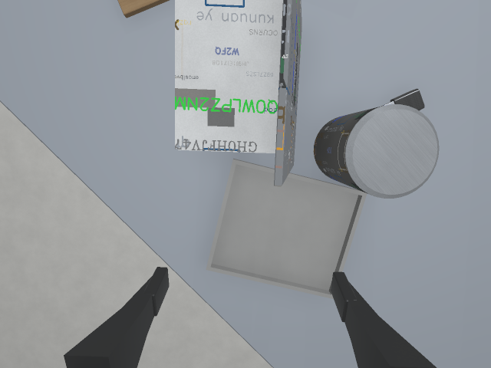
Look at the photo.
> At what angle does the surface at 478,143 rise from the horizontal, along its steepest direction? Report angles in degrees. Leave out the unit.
0
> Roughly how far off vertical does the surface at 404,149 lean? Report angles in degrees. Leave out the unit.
90
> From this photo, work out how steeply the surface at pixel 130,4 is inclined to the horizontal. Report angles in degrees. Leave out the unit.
0
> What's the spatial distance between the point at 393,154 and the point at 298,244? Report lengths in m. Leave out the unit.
0.162
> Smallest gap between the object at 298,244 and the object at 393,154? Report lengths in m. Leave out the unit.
0.004
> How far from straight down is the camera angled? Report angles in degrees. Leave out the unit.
8
